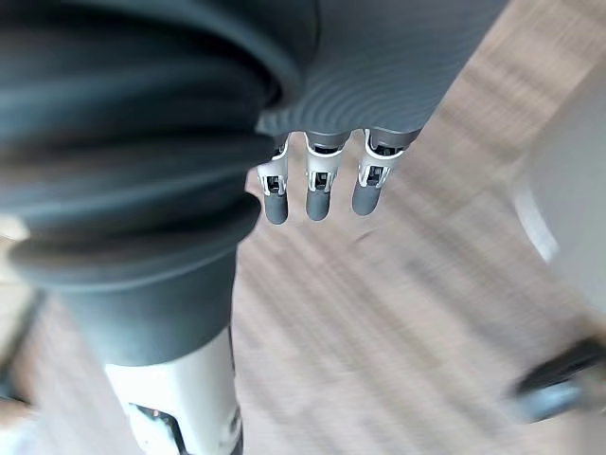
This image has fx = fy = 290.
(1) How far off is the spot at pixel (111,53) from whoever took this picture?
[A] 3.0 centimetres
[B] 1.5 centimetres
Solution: A
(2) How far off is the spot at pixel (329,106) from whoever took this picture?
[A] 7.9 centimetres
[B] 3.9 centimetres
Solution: A
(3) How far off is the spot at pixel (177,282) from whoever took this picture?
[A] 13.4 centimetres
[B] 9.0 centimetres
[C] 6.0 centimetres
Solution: C
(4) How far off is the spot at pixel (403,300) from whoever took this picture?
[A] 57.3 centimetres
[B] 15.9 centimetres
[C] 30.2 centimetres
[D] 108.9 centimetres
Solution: A
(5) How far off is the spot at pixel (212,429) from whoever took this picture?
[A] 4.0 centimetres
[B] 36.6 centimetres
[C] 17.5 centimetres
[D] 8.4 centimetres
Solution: D
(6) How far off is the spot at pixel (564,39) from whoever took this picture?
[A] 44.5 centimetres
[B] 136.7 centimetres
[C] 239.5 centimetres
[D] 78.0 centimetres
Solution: A
